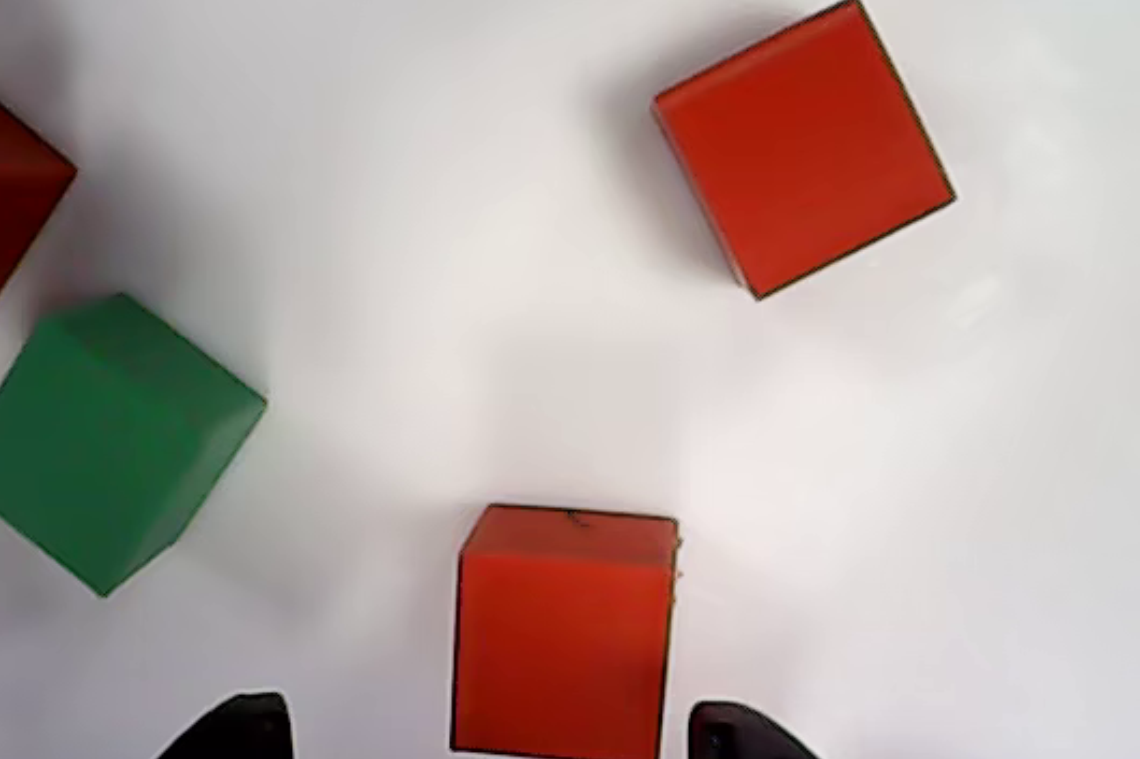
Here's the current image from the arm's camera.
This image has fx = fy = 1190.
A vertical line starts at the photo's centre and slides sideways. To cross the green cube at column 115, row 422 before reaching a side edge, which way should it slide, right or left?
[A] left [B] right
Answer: A
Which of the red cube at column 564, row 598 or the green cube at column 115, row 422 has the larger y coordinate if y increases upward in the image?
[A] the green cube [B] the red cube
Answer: A
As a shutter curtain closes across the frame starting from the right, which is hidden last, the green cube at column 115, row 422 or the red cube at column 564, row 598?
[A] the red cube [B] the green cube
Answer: B
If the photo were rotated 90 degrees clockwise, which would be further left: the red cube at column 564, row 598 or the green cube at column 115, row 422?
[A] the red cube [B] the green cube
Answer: A
